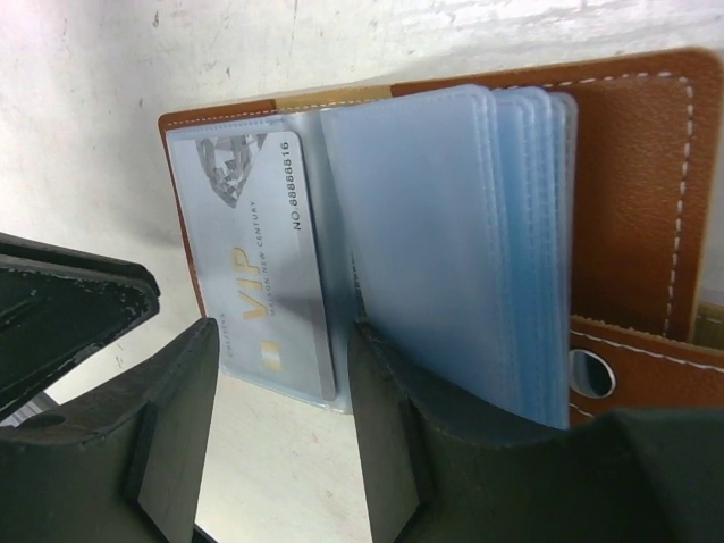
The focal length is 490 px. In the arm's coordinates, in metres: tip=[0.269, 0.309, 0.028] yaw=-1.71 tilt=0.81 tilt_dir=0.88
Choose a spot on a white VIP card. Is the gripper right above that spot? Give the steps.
White VIP card: at (237, 163)
Where the gripper would land: (297, 320)
Offset right in the image ≈ -0.025 m
Offset up in the image ≈ 0.045 m
Image right, in the arm's axes = (cos(yaw), sin(yaw)) = (cos(-1.71), sin(-1.71)) = (-0.139, -0.990)
Image up, in the arm's axes = (-sin(yaw), cos(yaw)) = (0.990, -0.139)
Move = offset right × image right + offset up × image up = -0.025 × (-0.139, -0.990) + 0.045 × (0.990, -0.139) = (0.048, 0.018) m
New position = tip + move = (0.269, 0.309) + (0.048, 0.018) = (0.317, 0.327) m
Length of the move = √(0.048² + 0.018²) = 0.051 m
Lined up (within 0.02 m)? 0.051 ≥ 0.02, so no
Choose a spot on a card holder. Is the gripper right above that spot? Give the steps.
Card holder: at (688, 352)
Where the gripper would land: (297, 320)
Offset right in the image ≈ 0.091 m
Offset up in the image ≈ 0.029 m (measured in the arm's xy plane; from this camera angle, the point appears below the landing spot)
Image right, in the arm's axes = (cos(yaw), sin(yaw)) = (cos(-1.71), sin(-1.71)) = (-0.139, -0.990)
Image up, in the arm's axes = (-sin(yaw), cos(yaw)) = (0.990, -0.139)
Move = offset right × image right + offset up × image up = 0.091 × (-0.139, -0.990) + 0.029 × (0.990, -0.139) = (0.016, -0.094) m
New position = tip + move = (0.269, 0.309) + (0.016, -0.094) = (0.285, 0.215) m
Length of the move = √(0.016² + (-0.094)²) = 0.095 m
Lined up (within 0.02 m)? 0.095 ≥ 0.02, so no
